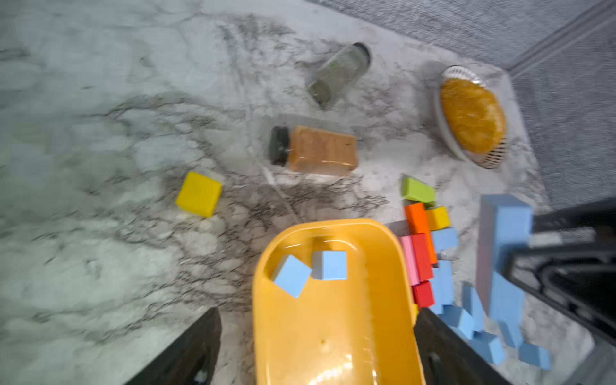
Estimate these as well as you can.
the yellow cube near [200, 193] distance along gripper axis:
11.4 cm
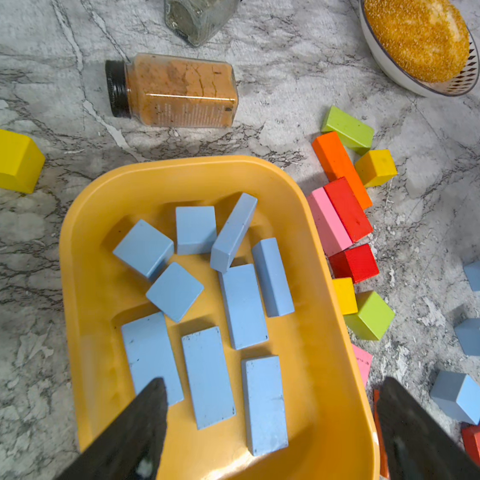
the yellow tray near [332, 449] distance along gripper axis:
6.0 cm
